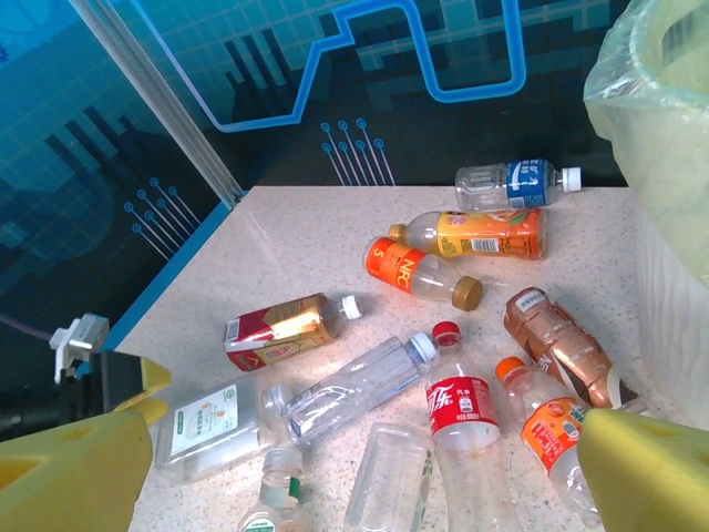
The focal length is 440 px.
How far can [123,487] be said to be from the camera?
0.084 m

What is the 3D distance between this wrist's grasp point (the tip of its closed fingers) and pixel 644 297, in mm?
332

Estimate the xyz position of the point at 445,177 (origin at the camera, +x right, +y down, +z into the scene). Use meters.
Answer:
(0.145, -0.150, 0.703)

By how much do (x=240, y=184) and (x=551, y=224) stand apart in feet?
2.236

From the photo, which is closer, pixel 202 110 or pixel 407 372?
pixel 407 372

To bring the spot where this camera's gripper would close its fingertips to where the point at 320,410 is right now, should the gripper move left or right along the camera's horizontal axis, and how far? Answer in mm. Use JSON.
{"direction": "left", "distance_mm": 39}

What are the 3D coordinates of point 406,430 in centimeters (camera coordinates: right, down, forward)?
(4.6, 14.7, 39.8)

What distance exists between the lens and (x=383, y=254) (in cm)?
56.4

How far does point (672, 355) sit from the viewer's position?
311mm

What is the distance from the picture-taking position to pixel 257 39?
662mm

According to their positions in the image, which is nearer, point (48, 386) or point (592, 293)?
point (48, 386)

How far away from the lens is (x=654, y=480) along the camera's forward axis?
7.2 cm

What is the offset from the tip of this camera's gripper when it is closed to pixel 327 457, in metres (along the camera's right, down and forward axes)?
(-0.033, 0.169, 0.379)

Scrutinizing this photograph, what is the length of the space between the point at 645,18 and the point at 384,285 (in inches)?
16.42

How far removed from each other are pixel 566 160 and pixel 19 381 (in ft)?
3.002

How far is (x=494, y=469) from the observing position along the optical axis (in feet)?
1.276

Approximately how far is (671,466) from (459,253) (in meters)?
0.504

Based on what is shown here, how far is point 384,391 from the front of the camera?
46.9 cm

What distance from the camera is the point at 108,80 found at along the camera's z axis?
2.547 feet

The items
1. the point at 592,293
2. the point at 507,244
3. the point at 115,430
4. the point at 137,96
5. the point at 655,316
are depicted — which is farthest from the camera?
the point at 137,96

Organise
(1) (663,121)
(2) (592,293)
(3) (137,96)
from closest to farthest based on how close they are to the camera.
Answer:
(1) (663,121)
(2) (592,293)
(3) (137,96)

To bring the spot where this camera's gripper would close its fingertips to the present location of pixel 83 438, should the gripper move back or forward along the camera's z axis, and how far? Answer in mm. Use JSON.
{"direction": "back", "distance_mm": 17}

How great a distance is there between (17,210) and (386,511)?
717mm

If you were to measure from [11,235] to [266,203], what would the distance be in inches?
16.97

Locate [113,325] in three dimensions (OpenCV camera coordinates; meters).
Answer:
(-0.465, 0.105, 0.825)

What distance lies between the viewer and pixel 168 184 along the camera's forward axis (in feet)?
2.924

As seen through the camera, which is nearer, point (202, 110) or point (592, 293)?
point (592, 293)
